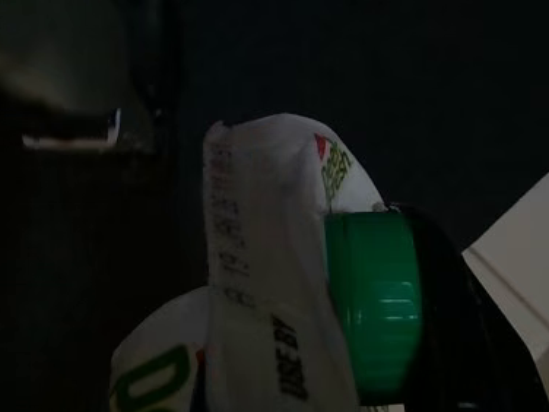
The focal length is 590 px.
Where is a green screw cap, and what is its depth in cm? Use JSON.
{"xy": [370, 244], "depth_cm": 7.5}
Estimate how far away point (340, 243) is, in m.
0.075
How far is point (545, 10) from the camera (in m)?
0.596
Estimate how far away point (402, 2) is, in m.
0.578
